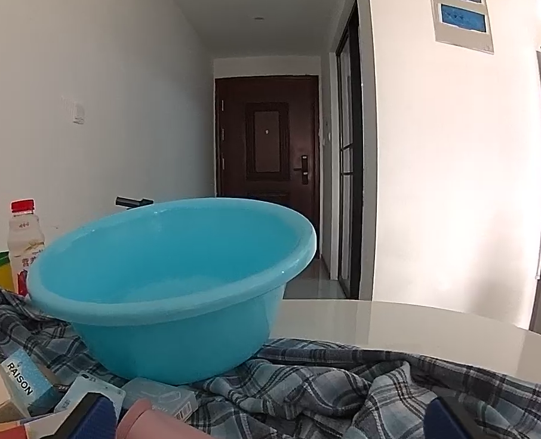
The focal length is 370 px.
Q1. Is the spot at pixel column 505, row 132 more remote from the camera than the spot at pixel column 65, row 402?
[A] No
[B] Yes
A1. [B] Yes

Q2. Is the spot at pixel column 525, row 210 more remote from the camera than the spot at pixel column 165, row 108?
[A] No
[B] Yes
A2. [A] No

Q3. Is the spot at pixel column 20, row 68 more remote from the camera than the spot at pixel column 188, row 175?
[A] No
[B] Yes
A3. [A] No

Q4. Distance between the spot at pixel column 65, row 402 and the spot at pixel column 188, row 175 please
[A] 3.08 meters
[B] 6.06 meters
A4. [A] 3.08 meters

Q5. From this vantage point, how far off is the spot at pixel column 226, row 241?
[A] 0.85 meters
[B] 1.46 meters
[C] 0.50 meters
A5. [C] 0.50 meters

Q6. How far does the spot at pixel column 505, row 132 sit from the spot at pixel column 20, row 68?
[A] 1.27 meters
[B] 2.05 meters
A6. [B] 2.05 meters

